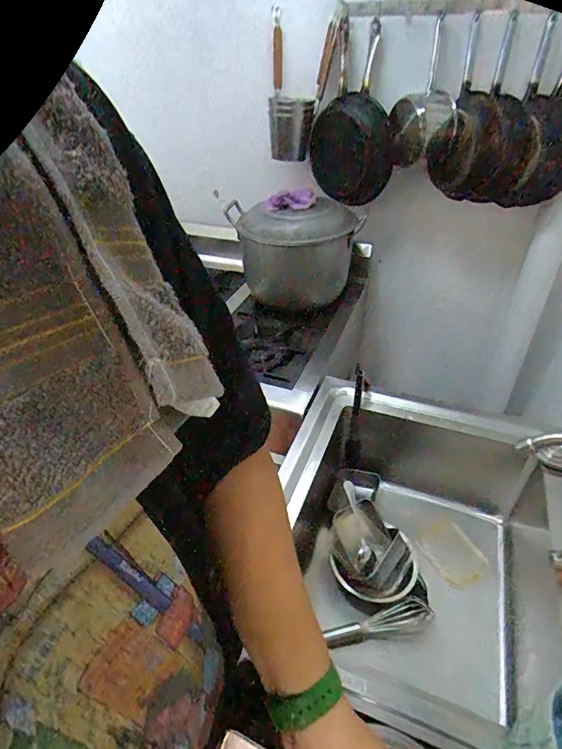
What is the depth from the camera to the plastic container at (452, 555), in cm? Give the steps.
Edges: (425, 526), (477, 582)
True span across the line of sight ≈ 16.8 cm
Span in pixels = √((477 - 425)² + (582 - 526)²) = 76 px
Focal length ≈ 420 px
Depth = focal length × true span / span in pixels = 420 × 16.8 / 76 = 92.8 cm
